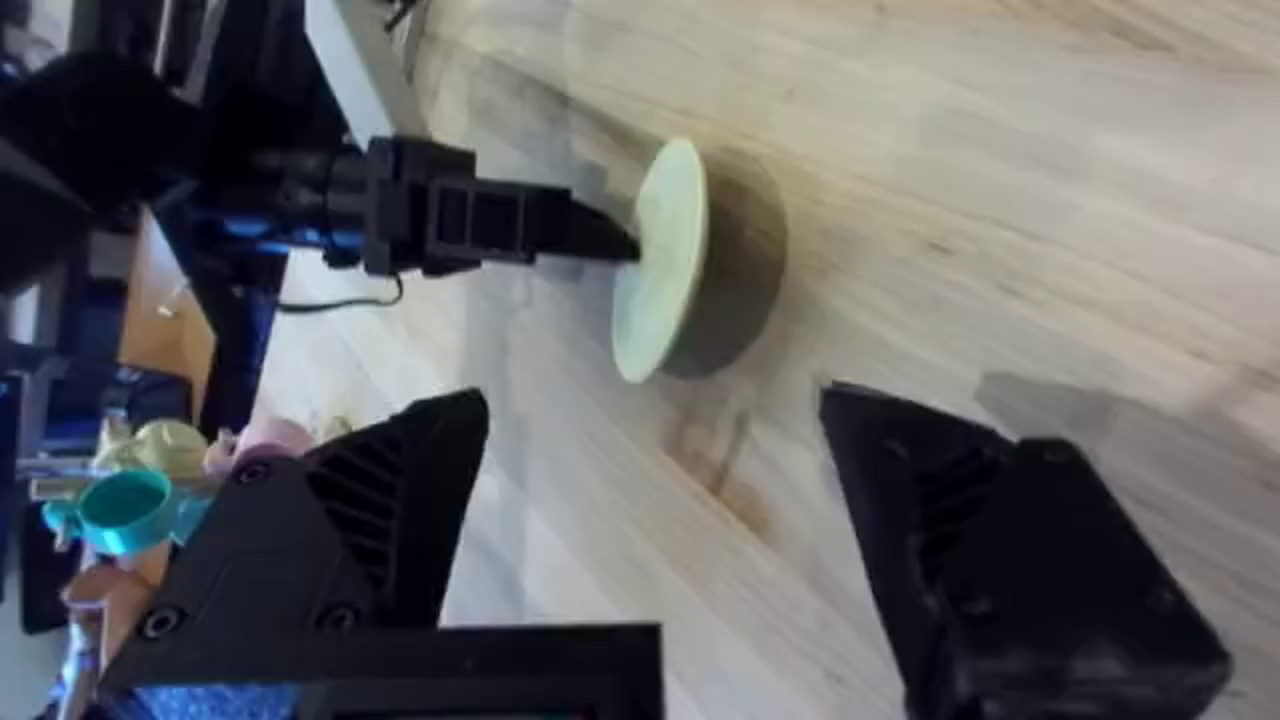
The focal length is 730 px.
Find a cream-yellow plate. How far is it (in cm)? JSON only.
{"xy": [655, 291], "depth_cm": 34.0}
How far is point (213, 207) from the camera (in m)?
0.37
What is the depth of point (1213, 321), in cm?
21.6
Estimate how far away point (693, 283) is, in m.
0.30
